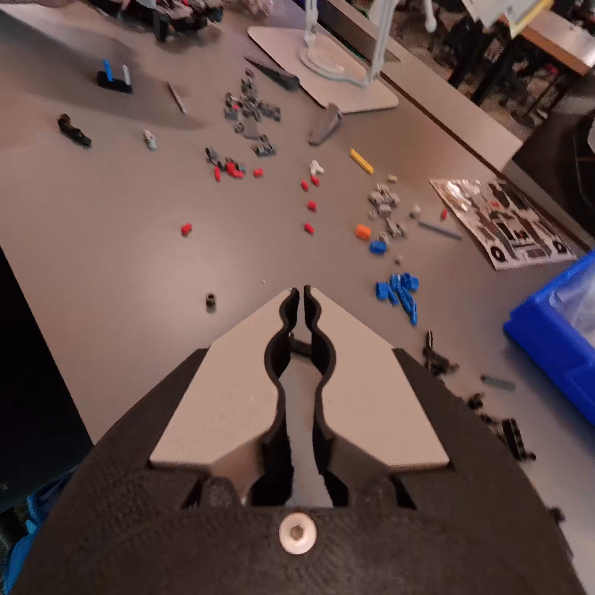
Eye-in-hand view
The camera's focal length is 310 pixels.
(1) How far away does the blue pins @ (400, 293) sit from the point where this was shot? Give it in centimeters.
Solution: 28.3 centimeters
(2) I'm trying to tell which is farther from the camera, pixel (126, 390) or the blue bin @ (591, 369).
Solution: the blue bin @ (591, 369)
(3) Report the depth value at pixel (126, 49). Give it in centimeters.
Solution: 39.3 centimeters
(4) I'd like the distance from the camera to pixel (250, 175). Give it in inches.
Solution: 12.9 inches
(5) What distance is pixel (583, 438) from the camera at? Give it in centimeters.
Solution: 25.1 centimeters
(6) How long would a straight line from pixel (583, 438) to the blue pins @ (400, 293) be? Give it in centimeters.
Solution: 19.5 centimeters
